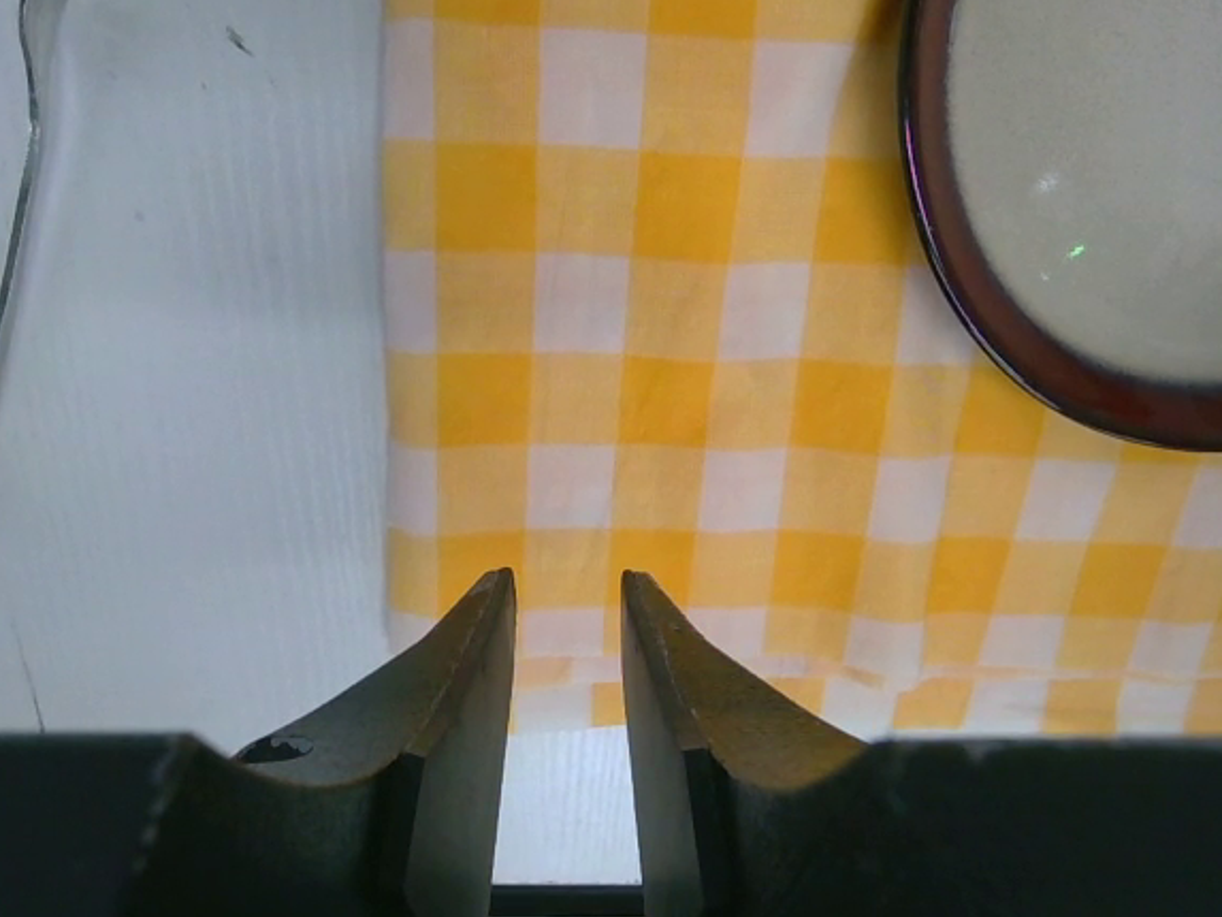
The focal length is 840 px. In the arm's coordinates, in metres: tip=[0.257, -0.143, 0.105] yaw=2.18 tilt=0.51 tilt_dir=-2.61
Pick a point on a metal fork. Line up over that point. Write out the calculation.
Metal fork: pixel (41, 20)
Going straight down, the gripper lands at: (554, 439)
Error right in the picture ≈ -0.117 m
Error up in the picture ≈ 0.102 m
Picture right, in the arm's axes = (cos(yaw), sin(yaw)) = (cos(2.18), sin(2.18)) = (-0.572, 0.820)
Picture up, in the arm's axes = (-sin(yaw), cos(yaw)) = (-0.820, -0.572)
Move = error right × picture right + error up × picture up = -0.117 × (-0.572, 0.820) + 0.102 × (-0.820, -0.572) = (-0.017, -0.154) m
Goal = tip + move = (0.257, -0.143) + (-0.017, -0.154) = (0.240, -0.297) m
Distance to move = √((-0.017)² + (-0.154)²) = 0.155 m
Lined up already (within 0.02 m)? 0.155 ≥ 0.02, so no
